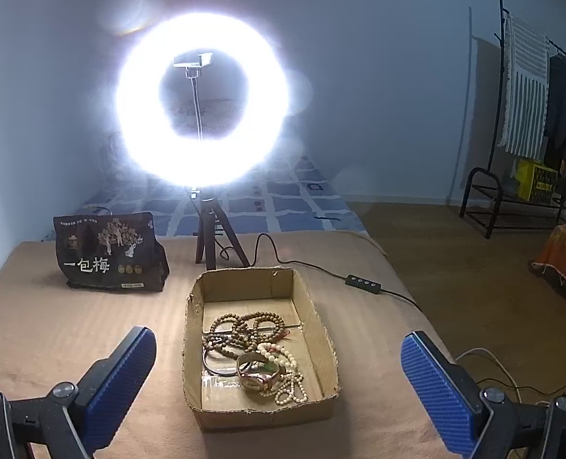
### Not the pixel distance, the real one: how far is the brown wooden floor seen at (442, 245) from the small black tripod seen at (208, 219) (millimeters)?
1383 mm

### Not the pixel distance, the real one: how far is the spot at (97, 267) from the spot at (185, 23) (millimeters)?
461 mm

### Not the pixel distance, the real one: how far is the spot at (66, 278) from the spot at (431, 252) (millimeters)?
1517 mm

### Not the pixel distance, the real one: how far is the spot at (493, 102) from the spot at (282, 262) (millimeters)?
2191 mm

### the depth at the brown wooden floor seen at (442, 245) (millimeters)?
1453 mm

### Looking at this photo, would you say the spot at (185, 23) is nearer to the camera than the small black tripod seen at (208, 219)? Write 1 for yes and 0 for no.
1

